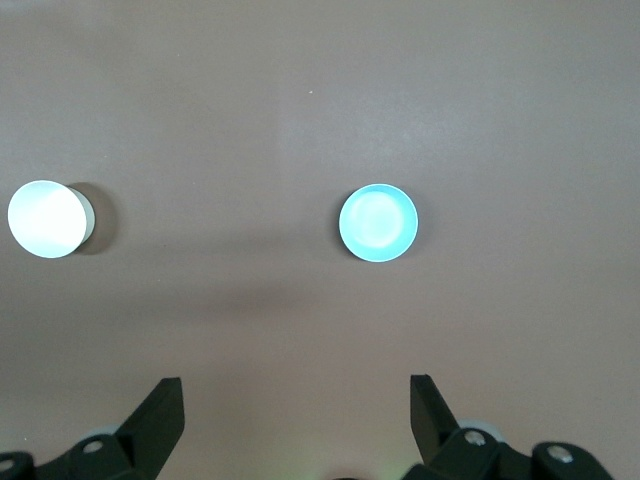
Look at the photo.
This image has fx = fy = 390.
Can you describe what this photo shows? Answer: Two bright, round objects sit apart on a plain greyish surface, the left one white and the right one pale cyan. Dark gripper fingers reach in from the bottom left and bottom right of the view.
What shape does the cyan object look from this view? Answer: Round, like a circle
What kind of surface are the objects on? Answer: A plain, smooth greyish surface
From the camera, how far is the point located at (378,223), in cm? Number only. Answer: 63.1
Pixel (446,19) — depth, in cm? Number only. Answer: 58.7
